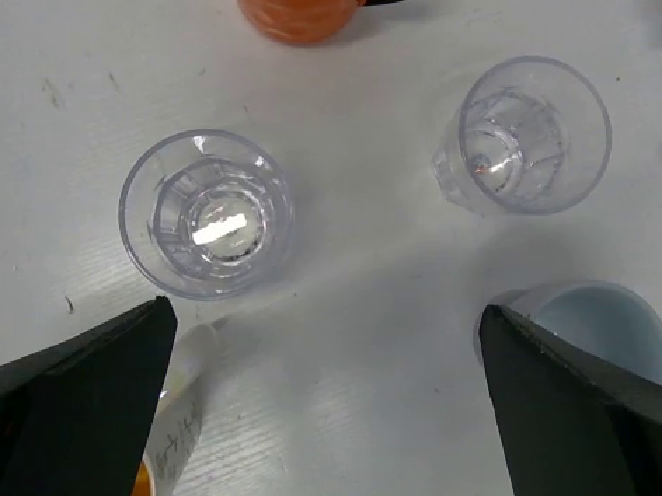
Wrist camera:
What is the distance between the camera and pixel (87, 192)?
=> About 35.0 cm from the camera.
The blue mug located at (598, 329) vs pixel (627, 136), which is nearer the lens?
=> Pretty sure it's the blue mug located at (598, 329).
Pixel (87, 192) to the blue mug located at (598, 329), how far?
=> Around 32.1 cm, point to point.
